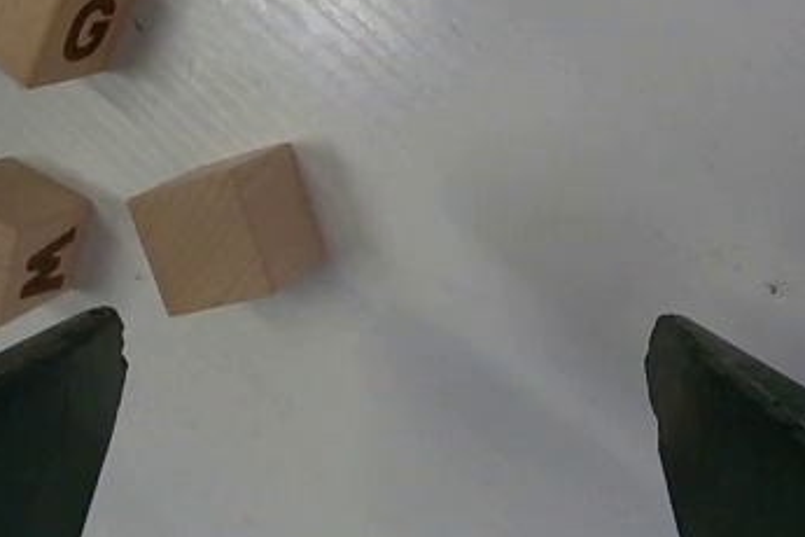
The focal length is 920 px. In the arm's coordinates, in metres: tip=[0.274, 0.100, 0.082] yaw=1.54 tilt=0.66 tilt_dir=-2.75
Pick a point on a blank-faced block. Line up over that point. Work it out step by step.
Blank-faced block: at (227, 227)
Where the gripper would land: (488, 217)
Gap right in the picture: about -0.052 m
Gap up in the picture: about 0.001 m
Picture right, in the arm's axes = (cos(yaw), sin(yaw)) = (cos(1.54), sin(1.54)) = (0.031, 1.000)
Picture up, in the arm's axes = (-sin(yaw), cos(yaw)) = (-1.000, 0.031)
Move = gap right * picture right + gap up * picture up = -0.052 * (0.031, 1.000) + 0.001 * (-1.000, 0.031) = (-0.003, -0.052) m
Goal = tip + move = (0.274, 0.100) + (-0.003, -0.052) = (0.271, 0.048) m
Distance to move = sqrt((-0.003)^2 + (-0.052)^2) = 0.052 m
Lined up already (within 0.02 m)? 0.052 >= 0.02, so no
